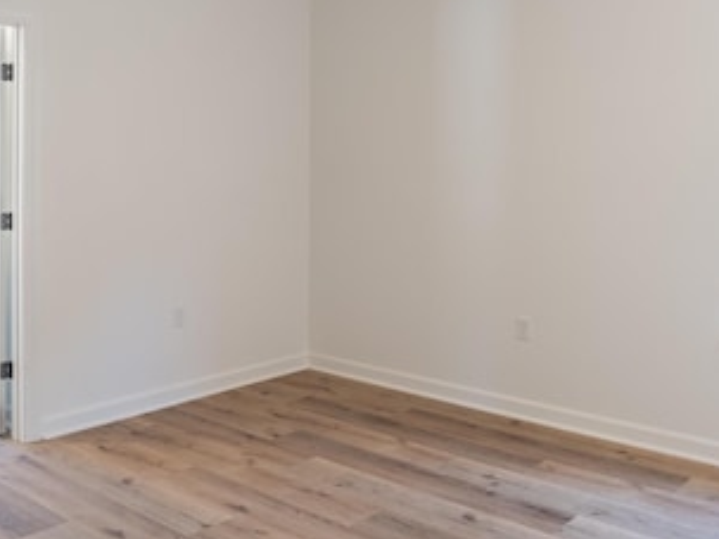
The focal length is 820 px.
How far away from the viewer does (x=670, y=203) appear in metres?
3.97

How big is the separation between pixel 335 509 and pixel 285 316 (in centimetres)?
215

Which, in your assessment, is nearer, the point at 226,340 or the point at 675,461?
the point at 675,461

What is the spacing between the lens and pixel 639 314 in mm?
4135

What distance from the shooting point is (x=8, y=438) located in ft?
13.6

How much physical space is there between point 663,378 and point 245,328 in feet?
8.04

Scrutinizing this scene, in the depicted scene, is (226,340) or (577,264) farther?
(226,340)

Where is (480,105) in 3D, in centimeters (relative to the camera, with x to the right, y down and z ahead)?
(68, -93, 458)

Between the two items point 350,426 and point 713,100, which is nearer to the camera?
point 713,100

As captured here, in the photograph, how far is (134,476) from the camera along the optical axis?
12.3ft

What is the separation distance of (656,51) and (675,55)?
0.10m

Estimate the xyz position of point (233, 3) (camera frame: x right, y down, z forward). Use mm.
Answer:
(-773, -1635, 4854)

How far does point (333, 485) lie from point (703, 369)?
5.96 feet

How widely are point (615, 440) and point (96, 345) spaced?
8.90ft

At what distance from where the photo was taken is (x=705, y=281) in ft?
12.8

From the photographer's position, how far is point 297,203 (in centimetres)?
545

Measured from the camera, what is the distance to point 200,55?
15.4 ft

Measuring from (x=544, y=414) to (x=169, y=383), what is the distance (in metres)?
2.09

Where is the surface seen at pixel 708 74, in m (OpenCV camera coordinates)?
(1.62, -0.91, 3.78)

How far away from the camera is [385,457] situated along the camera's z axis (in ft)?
13.2

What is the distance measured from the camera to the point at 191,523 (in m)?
3.29
